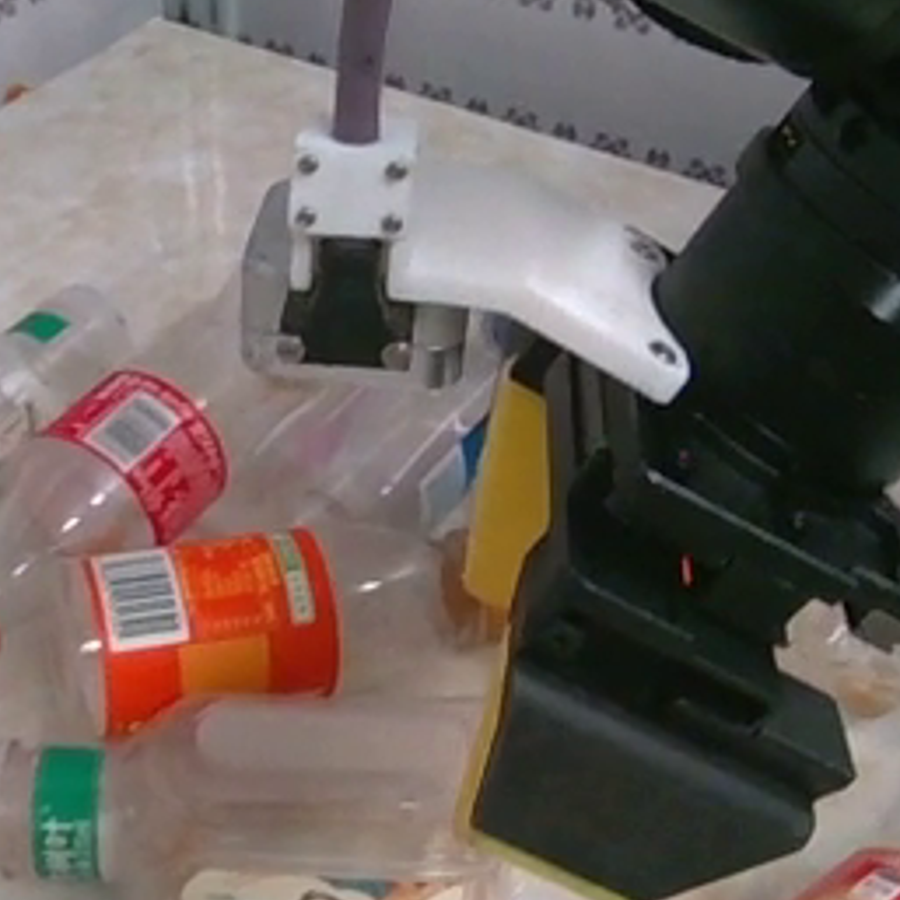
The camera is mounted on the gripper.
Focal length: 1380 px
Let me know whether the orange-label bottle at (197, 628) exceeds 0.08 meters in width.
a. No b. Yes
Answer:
a
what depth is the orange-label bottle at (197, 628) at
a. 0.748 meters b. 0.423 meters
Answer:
b
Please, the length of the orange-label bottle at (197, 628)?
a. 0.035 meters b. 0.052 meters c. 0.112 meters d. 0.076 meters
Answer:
d
